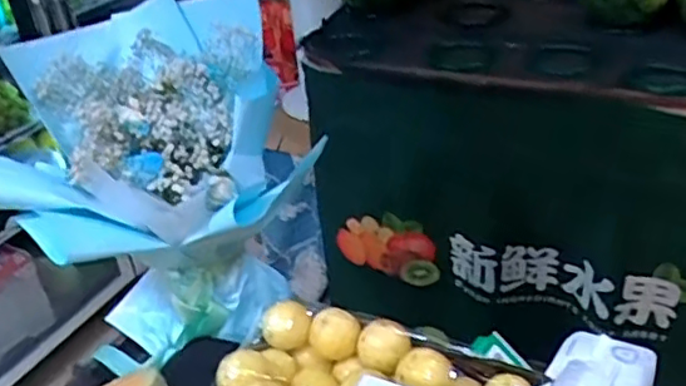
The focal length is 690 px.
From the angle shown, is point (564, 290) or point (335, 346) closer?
point (335, 346)

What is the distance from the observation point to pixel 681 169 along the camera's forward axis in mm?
1333

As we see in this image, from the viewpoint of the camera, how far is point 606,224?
1.468 metres

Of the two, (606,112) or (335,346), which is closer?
(335,346)

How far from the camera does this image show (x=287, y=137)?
2055 mm

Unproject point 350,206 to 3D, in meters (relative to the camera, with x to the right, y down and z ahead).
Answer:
(0.019, 0.033, 1.771)

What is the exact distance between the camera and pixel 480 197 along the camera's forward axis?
158.1 cm

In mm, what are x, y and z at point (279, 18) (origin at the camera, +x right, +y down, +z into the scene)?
(-234, -640, 2525)

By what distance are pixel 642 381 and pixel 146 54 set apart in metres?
0.702

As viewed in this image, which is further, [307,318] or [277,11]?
[277,11]

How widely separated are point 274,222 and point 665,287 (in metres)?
1.211

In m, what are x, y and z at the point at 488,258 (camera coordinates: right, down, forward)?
(0.342, 0.155, 1.632)

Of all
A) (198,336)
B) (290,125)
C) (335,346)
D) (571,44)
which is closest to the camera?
(335,346)

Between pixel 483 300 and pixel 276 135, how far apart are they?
31.31 inches

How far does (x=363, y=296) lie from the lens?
1.983 metres

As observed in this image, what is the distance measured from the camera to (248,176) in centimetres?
76.5

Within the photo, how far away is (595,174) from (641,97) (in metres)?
0.193

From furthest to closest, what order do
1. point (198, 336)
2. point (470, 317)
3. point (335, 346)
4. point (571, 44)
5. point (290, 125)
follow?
1. point (290, 125)
2. point (470, 317)
3. point (571, 44)
4. point (198, 336)
5. point (335, 346)

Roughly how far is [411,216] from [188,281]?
2.960ft

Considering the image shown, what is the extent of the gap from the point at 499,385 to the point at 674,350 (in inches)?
39.45

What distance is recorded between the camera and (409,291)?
184.2 centimetres

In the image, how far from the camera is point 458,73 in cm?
149.6

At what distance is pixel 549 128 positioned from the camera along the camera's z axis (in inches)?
57.36
